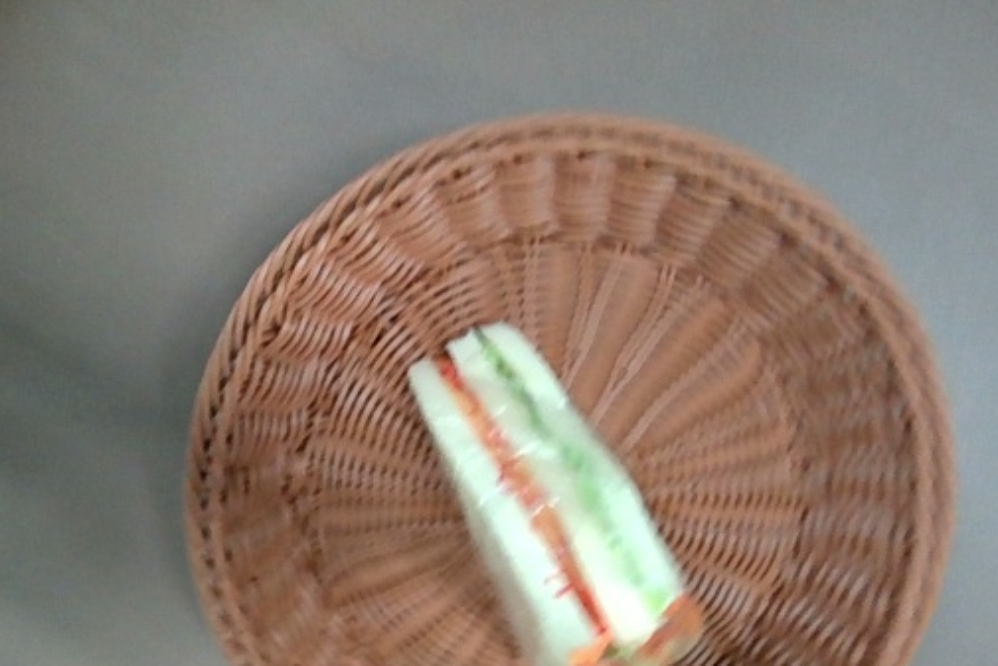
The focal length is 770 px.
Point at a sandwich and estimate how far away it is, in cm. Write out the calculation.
Location: (556, 522)
Opposite edges: (477, 544), (625, 470)
Apparent size = √((625 - 477)² + (544 - 470)²) = 165 px
Physical size ≈ 5.6 cm
Depth = focal length × physical size / apparent size = 770 × 5.6 / 165 = 26.1 cm
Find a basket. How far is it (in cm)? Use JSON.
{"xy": [761, 334], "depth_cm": 31.5}
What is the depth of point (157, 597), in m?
0.370
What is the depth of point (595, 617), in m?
0.220
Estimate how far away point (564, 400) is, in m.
0.276
